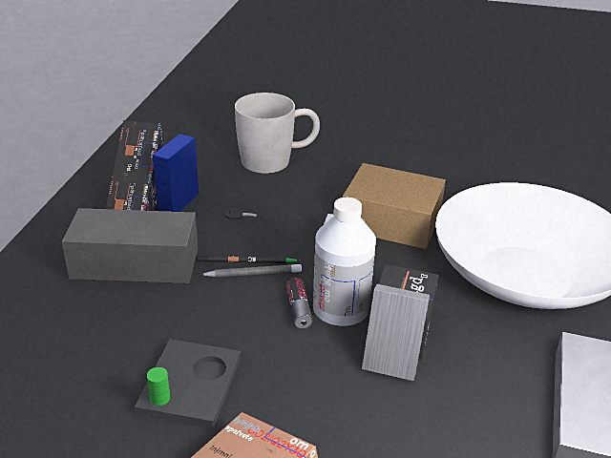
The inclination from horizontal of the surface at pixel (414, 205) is 1 deg.
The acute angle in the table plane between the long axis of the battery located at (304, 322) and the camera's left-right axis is 81 deg.
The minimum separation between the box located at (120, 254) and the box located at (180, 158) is 70 millimeters.
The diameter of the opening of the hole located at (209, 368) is 35 millimeters.
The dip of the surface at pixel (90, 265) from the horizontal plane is 90 deg.
